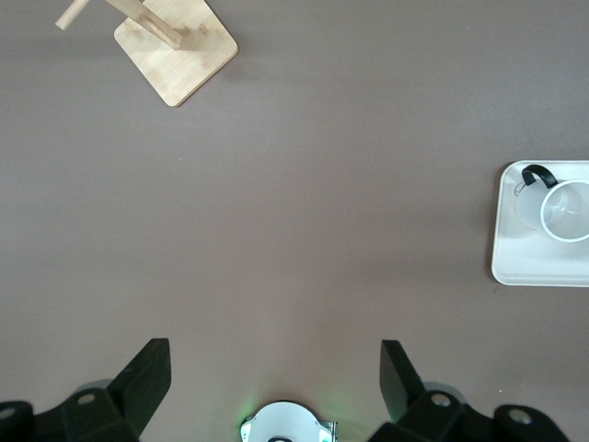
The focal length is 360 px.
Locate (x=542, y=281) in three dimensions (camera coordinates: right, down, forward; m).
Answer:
(0.441, 0.102, 0.636)

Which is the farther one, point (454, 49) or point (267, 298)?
point (267, 298)

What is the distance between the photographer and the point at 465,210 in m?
0.629

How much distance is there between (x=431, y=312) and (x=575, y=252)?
0.270 m

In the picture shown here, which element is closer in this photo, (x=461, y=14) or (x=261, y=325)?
(x=461, y=14)

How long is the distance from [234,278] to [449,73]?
20.72 inches

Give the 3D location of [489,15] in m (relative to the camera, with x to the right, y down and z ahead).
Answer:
(0.308, -0.336, 0.567)

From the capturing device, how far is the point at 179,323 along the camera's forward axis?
716 mm

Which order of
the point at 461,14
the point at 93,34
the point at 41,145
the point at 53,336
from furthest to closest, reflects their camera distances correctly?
the point at 53,336
the point at 41,145
the point at 93,34
the point at 461,14

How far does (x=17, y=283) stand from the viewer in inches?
28.70

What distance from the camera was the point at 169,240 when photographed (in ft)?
2.245

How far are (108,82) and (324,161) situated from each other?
415 millimetres

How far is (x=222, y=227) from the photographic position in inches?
26.42

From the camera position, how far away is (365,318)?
2.237 ft

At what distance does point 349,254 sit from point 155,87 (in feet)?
1.500

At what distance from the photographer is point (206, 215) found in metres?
0.669

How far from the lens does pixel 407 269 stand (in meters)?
0.657
